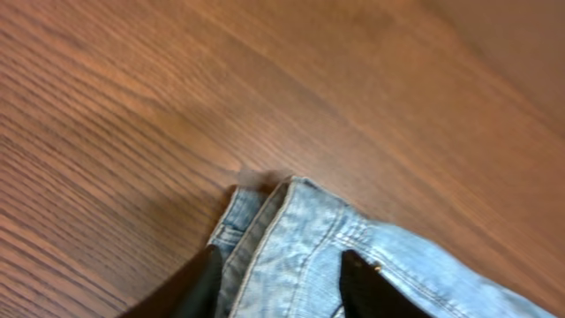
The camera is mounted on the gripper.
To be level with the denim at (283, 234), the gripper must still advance 10.4 centimetres.
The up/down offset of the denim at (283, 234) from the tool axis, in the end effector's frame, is 7.8 centimetres down.
